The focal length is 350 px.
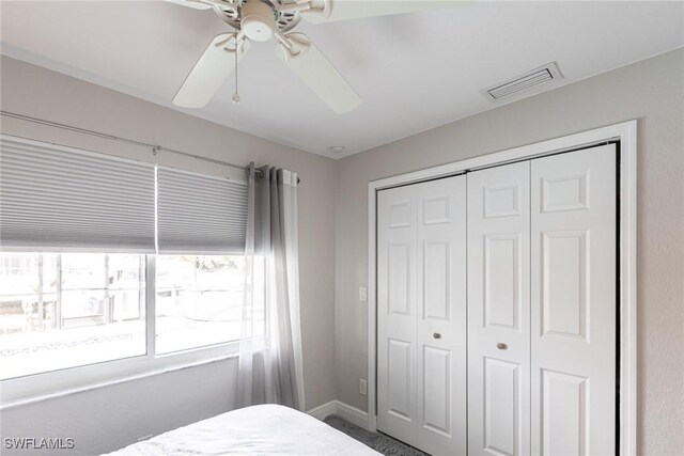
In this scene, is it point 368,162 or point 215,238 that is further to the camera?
point 368,162

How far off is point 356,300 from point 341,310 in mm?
212

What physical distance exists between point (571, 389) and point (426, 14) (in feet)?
6.78

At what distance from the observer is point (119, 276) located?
85.4 inches

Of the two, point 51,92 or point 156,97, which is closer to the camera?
point 51,92

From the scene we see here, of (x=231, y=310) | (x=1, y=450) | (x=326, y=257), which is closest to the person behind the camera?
(x=1, y=450)

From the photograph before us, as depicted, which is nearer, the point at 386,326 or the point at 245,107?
the point at 245,107

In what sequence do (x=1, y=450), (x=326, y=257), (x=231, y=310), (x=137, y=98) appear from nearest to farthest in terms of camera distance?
1. (x=1, y=450)
2. (x=137, y=98)
3. (x=231, y=310)
4. (x=326, y=257)

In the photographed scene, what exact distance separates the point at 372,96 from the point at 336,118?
1.31ft

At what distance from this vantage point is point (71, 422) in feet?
5.97

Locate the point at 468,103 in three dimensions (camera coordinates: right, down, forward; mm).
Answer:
(815, -805, 2234)

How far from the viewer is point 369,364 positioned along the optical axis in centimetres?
304

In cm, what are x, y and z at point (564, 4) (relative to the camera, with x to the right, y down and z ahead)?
(89, -89, 138)

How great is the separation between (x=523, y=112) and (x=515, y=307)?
1.22 m

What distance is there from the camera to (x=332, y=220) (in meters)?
3.38

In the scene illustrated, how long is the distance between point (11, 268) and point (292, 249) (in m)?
1.69

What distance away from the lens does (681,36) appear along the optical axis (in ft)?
5.13

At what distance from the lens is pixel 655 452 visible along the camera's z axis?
1.66m

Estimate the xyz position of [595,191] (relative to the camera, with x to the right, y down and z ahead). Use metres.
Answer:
(1.37, -0.20, 1.87)

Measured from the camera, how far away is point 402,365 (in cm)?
281

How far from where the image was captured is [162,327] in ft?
7.55

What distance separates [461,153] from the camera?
2480 millimetres

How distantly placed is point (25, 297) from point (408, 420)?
2649 mm
